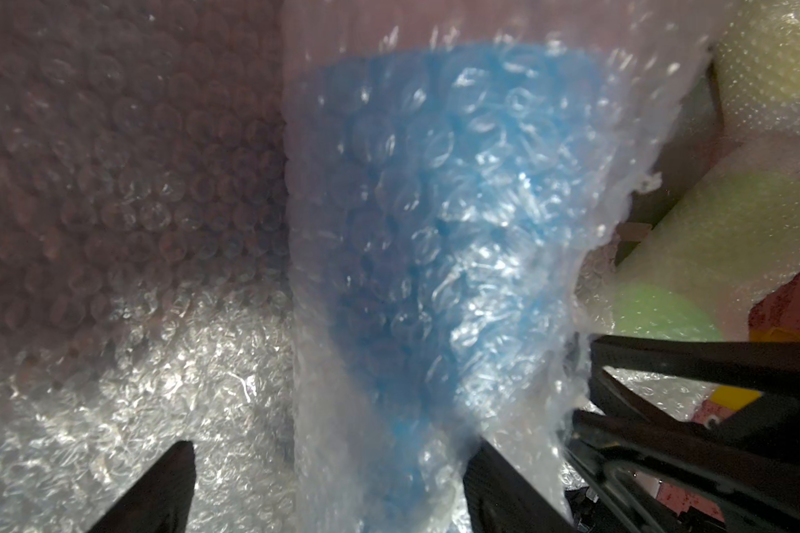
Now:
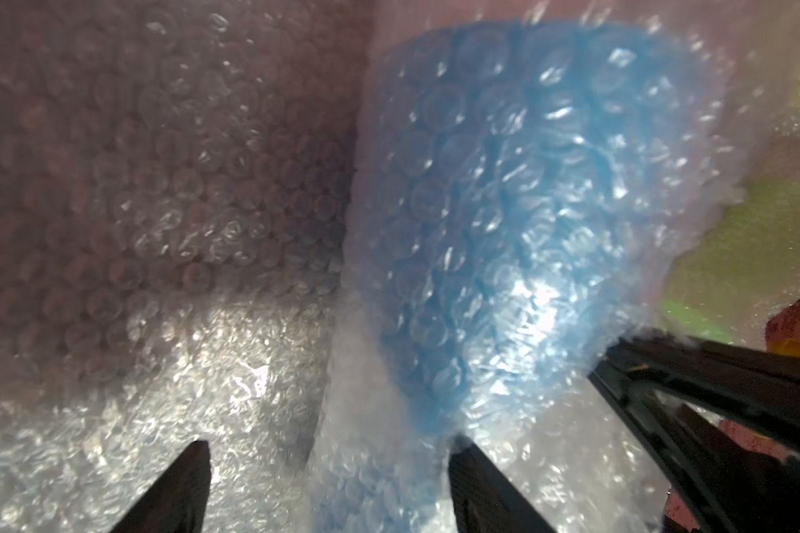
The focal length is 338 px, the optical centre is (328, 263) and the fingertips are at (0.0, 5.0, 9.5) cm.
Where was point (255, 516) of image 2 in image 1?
[261, 510]
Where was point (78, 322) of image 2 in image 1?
[61, 297]
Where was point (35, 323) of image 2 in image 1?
[20, 301]
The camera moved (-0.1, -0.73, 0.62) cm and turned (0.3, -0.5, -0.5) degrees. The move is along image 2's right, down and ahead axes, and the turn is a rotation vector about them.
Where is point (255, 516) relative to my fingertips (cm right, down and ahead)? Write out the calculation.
Match in image 1: (261, 510)
Lens distortion: small
With the camera's turn undone = (261, 510) rotated by (-0.3, 0.5, 0.5) degrees = (262, 512)
Parallax in x = 262 − 255 = 7 px, too small to triangulate
Depth ≈ 15.4 cm
Right of the camera ≈ -3.3 cm
Down from the camera ≈ 10.8 cm
Offset = (right, down, depth) − fingertips = (-3.3, 10.8, 15.4) − (0.0, 5.0, 9.5) = (-3.3, 5.8, 5.9) cm
Between the fingers? no
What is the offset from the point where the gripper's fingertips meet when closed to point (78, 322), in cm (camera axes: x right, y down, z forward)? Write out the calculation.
Match in image 1: (61, 297)
Lens distortion: small, but non-square pixels can throw off triangulation
Depth ≈ 10.4 cm
Right of the camera = (x − centre x) × depth ÷ focal length = (78 − 328) × 10.4 ÷ 338 = -7.7 cm
Down from the camera = (y − centre y) × depth ÷ focal length = (322 − 263) × 10.4 ÷ 338 = 1.8 cm
Offset = (right, down, depth) − fingertips = (-7.7, 1.8, 10.4) − (0.0, 5.0, 9.5) = (-7.7, -3.2, 0.9) cm
Between the fingers? no
